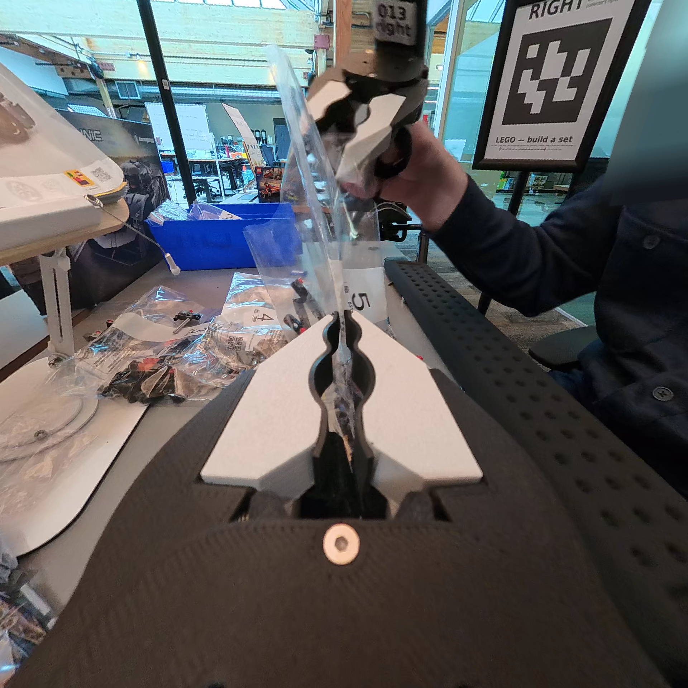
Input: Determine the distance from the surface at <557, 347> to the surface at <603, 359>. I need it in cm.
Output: Straight line: 20.2 cm.
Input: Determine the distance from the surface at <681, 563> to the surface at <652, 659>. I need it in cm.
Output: Straight line: 5.8 cm.
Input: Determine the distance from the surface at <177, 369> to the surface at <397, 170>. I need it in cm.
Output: Straight line: 30.1 cm.
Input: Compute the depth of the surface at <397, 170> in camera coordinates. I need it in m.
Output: The surface at <397, 170> sits about 0.285 m away.
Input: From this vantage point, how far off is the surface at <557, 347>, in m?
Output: I'd estimate 0.557 m.
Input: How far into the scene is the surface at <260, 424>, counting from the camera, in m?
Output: Looks like 0.076 m.
